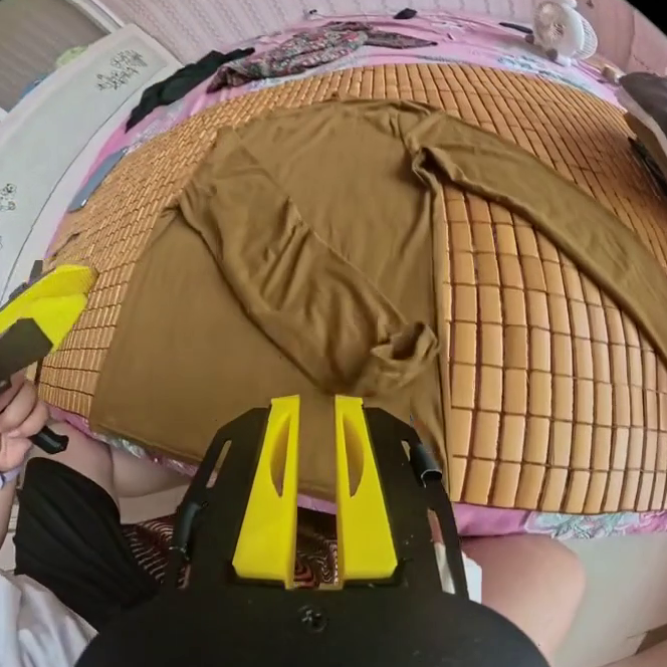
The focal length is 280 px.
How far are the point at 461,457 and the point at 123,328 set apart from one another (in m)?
0.47

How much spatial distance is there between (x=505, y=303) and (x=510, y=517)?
19.0 cm

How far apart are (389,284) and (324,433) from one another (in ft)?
0.50

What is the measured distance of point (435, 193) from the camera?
30.4 cm

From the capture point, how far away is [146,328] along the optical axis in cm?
34.2

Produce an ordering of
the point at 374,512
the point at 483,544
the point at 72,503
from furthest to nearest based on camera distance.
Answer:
1. the point at 72,503
2. the point at 483,544
3. the point at 374,512

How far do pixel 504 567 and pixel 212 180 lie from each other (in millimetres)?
649

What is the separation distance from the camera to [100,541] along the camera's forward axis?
218 millimetres

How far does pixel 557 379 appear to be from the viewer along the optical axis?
202mm

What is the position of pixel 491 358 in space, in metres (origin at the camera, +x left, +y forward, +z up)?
(-0.137, 0.224, -0.016)

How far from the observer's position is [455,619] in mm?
32

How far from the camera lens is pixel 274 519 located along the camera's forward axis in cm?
5.9

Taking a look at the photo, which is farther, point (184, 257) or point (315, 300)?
point (184, 257)

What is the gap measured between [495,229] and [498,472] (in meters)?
0.24

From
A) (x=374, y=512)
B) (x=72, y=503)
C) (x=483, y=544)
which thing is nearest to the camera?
(x=374, y=512)

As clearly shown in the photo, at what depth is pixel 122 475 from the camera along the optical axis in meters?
0.43

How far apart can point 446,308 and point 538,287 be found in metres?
0.10

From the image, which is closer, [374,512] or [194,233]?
[374,512]

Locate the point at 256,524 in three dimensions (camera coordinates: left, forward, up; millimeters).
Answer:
(19, 57, -47)

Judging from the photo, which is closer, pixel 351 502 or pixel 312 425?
pixel 351 502

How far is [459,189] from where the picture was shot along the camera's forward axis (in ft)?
0.99

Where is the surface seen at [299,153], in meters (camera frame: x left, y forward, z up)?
(0.047, 0.401, 0.283)

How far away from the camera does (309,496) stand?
0.742ft
